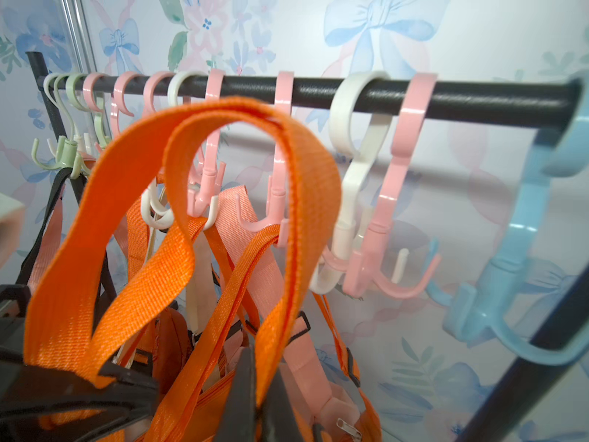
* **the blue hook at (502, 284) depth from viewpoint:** 0.139 m
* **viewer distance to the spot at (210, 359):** 0.204 m
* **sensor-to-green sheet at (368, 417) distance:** not in the image
